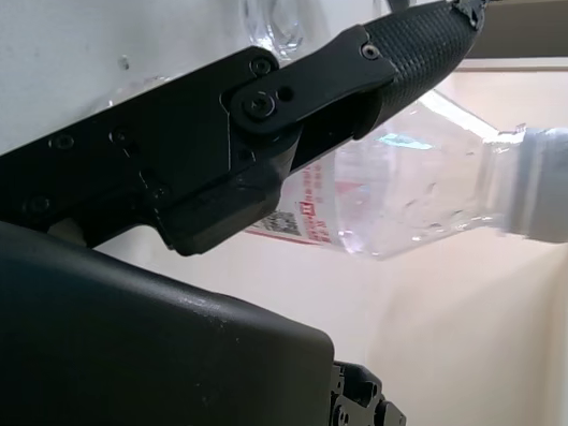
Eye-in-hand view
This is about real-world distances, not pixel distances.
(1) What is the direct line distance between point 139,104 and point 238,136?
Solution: 19 mm
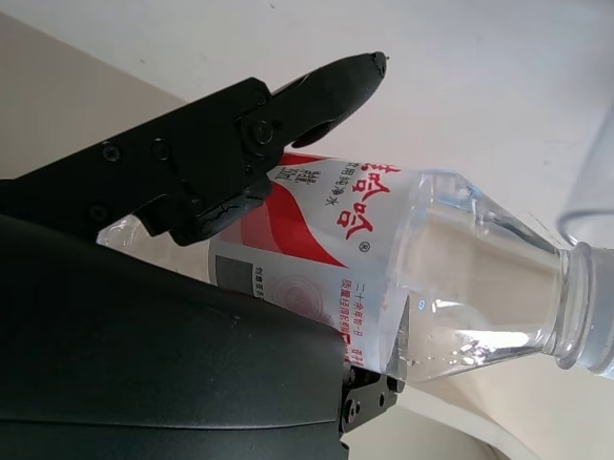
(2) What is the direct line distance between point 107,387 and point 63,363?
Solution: 6 mm
